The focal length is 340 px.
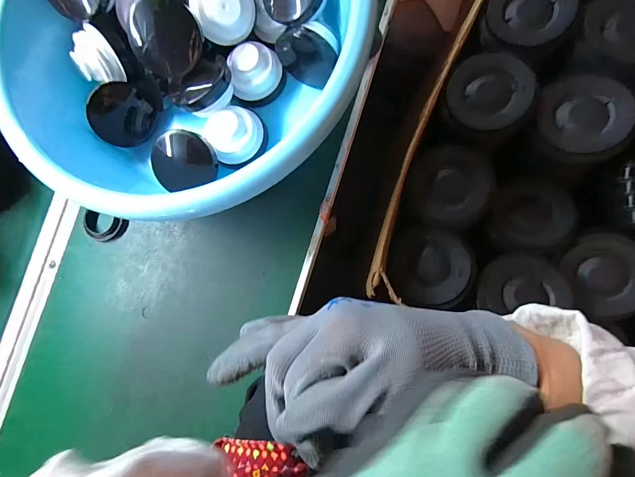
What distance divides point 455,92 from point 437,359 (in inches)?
16.23

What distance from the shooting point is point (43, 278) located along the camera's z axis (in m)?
0.455

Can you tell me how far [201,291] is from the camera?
0.435 m

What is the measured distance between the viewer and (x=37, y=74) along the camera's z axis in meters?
0.369

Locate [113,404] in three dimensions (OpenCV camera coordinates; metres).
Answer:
(-0.262, 0.213, 0.433)

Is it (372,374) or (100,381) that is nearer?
(372,374)

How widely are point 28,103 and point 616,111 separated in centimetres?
68.7

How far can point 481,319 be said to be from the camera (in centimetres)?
22.1

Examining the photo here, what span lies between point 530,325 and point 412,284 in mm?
247

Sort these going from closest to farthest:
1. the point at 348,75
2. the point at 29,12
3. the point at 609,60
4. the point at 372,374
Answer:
the point at 372,374, the point at 348,75, the point at 29,12, the point at 609,60

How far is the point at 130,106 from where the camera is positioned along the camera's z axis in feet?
1.506

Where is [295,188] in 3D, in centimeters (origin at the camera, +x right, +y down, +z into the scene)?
(-2.8, -6.5, 43.2)

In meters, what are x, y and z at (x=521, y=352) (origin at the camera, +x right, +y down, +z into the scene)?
(0.121, 0.067, 0.199)

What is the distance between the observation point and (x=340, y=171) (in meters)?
0.420

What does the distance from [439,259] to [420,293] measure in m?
0.058

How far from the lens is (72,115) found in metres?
0.394

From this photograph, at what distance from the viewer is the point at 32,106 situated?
0.358 m

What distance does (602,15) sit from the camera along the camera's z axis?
1.461ft

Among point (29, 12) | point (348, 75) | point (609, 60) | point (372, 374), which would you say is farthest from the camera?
point (609, 60)

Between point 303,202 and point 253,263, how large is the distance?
10.0 cm

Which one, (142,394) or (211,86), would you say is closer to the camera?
(211,86)

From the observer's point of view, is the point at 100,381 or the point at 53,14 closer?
the point at 53,14

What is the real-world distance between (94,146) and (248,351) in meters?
0.349
